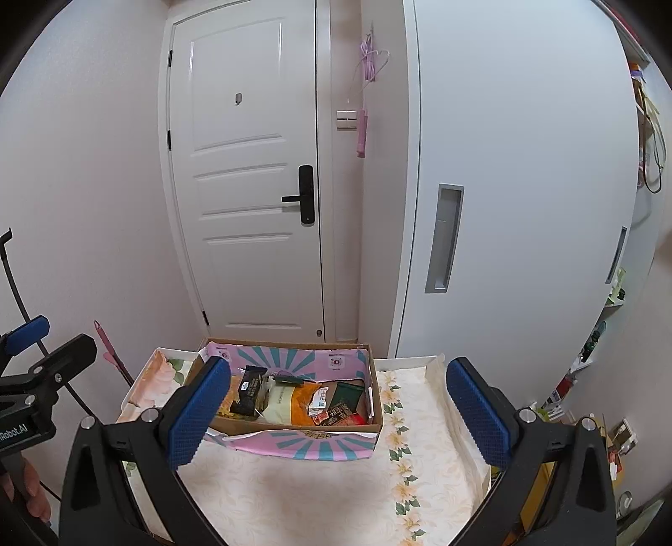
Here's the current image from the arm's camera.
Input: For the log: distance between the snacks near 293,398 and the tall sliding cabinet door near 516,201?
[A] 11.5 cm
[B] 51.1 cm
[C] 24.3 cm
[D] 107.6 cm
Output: [B]
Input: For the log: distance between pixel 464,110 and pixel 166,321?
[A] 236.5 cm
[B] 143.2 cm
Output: [B]
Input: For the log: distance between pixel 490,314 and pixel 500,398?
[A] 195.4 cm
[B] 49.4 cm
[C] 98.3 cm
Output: [B]
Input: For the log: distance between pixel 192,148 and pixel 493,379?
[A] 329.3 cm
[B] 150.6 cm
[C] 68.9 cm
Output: [B]
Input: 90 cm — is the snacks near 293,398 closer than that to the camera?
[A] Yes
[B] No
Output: [A]
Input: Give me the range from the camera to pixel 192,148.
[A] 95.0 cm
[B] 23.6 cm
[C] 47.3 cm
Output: [A]
